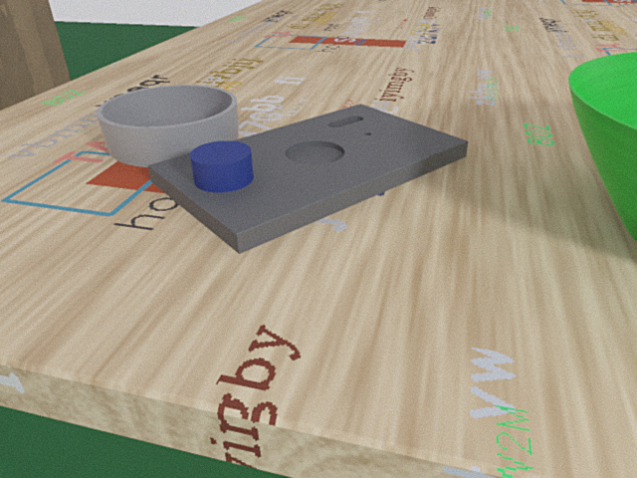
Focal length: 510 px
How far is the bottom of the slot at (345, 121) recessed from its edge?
0.003 m
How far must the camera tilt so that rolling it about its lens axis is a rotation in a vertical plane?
33°
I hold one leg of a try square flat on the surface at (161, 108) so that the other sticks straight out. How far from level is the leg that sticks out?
4°
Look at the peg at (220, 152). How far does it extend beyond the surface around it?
0.016 m
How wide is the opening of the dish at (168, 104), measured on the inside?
0.086 m
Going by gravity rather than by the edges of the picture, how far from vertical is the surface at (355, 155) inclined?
90°
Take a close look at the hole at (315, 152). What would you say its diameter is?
0.036 m
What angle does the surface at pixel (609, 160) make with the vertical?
31°
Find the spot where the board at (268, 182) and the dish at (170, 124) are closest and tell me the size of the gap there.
0.005 m
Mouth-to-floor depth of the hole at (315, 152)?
0.004 m
